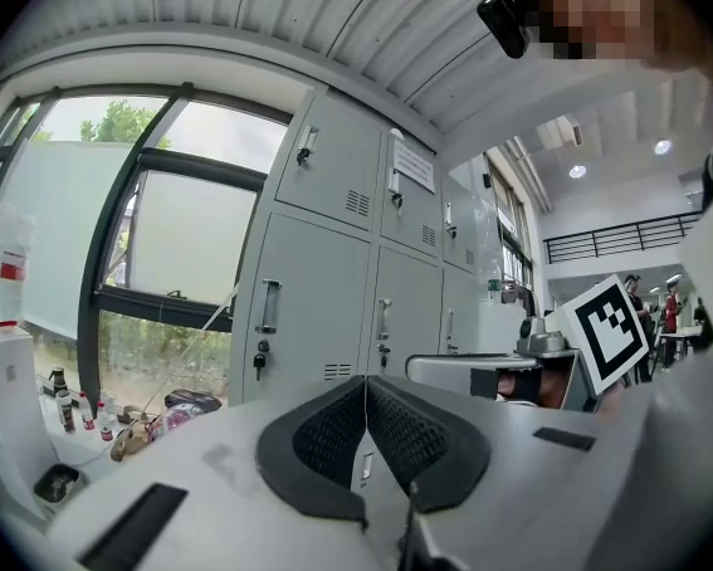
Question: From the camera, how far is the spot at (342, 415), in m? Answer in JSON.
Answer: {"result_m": 0.084}

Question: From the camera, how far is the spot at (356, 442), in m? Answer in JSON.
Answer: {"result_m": 0.092}

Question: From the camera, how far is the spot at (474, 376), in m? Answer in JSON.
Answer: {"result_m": 0.118}

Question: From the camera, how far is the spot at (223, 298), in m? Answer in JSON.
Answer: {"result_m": 0.924}

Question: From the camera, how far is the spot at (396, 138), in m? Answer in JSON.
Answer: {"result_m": 0.602}

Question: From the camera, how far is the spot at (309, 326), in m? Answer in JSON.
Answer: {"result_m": 0.402}

